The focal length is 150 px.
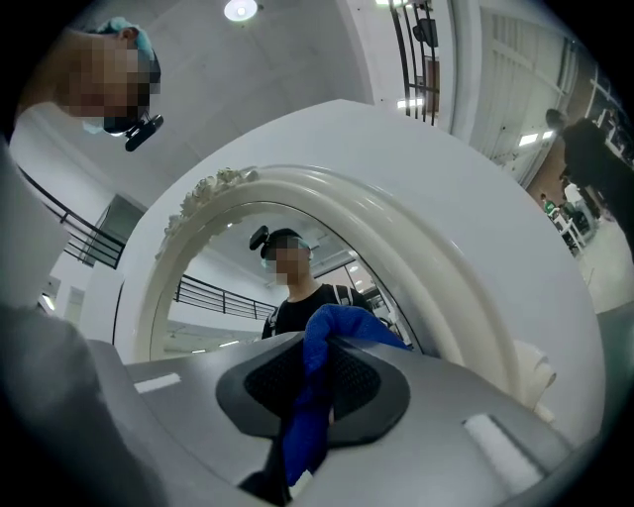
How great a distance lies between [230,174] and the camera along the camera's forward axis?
21.7 centimetres

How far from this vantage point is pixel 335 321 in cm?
9.8

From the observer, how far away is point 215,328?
3.197 meters

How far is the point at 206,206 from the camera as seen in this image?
0.241 metres

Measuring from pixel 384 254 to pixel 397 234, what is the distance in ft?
0.053

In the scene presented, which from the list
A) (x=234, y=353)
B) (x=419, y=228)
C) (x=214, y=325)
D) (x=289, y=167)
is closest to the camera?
(x=234, y=353)

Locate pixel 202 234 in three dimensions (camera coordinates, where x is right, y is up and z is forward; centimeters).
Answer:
(-24.4, 4.9, 27.6)

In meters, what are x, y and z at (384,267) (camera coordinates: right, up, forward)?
(0.047, -0.007, 0.098)

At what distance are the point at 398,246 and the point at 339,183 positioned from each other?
0.077m

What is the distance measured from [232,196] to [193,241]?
0.149 meters

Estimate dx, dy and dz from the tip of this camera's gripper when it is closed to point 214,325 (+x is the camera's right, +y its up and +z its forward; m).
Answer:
(-2.583, -1.686, 3.100)

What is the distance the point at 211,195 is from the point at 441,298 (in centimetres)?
33.9

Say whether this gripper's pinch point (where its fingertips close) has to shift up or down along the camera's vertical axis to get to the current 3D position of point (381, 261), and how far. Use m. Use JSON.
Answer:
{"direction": "up", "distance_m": 0.050}

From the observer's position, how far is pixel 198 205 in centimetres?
24.1

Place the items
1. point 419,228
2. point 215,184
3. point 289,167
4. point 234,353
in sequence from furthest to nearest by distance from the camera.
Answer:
point 215,184
point 289,167
point 419,228
point 234,353

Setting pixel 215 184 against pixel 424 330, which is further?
pixel 215 184

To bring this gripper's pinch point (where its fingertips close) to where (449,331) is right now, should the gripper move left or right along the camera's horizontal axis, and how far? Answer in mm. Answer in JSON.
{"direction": "right", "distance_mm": 82}

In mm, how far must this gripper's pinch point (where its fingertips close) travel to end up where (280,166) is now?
195

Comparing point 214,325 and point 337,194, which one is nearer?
point 337,194

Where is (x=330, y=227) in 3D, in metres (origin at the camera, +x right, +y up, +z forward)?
(0.014, 0.029, 0.144)

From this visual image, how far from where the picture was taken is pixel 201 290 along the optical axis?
3.295 metres

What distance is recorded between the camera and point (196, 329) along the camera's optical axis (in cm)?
292.3

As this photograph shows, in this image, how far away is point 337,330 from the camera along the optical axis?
0.098m

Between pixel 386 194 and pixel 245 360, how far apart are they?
0.462 ft

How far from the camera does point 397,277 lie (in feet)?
0.296

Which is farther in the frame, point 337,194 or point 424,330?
point 337,194

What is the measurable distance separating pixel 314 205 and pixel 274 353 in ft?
0.418
